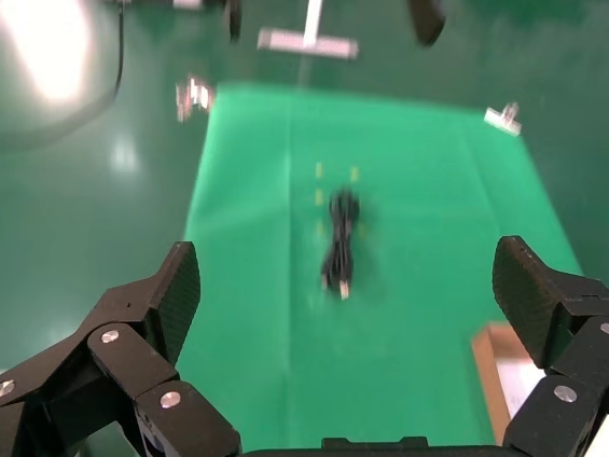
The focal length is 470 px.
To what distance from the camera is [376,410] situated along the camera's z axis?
0.521 m

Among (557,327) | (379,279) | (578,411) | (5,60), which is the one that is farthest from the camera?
(5,60)

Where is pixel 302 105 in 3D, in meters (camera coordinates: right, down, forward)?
(-0.004, -0.227, 0.864)

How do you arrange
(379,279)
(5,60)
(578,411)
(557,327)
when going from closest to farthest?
(578,411) < (557,327) < (379,279) < (5,60)

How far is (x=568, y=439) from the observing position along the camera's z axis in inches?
2.77

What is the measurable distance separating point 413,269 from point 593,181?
1.454 feet

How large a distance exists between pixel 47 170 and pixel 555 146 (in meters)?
0.889

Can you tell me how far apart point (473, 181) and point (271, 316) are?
0.436 metres

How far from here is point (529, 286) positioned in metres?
0.125

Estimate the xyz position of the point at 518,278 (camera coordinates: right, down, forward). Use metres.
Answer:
(0.061, 0.014, 0.131)

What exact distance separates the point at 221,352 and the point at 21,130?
49.0 cm

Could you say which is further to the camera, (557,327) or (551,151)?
(551,151)

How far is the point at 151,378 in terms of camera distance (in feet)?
0.287

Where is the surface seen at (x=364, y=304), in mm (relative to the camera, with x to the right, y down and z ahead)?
(78, 98, 608)

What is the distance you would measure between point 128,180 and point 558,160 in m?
0.758

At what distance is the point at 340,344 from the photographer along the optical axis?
0.566m

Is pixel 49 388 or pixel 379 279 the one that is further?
pixel 379 279

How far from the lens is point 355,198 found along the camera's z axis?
0.712m

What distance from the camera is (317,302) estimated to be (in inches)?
23.63

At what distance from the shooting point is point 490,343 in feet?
1.853

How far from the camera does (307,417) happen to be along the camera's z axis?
0.507 m

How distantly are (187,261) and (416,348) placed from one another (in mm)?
494

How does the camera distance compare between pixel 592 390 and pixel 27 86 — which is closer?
pixel 592 390
